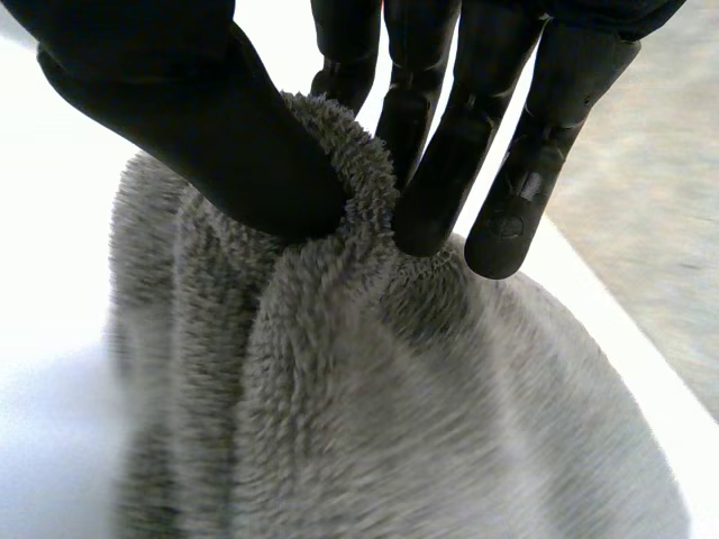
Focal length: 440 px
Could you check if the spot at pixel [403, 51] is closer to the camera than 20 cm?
yes
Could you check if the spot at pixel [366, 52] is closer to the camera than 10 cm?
no
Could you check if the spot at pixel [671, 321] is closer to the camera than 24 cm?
no
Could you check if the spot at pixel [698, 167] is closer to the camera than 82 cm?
yes
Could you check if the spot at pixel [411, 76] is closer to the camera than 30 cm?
yes
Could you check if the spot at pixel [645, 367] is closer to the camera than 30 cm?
no
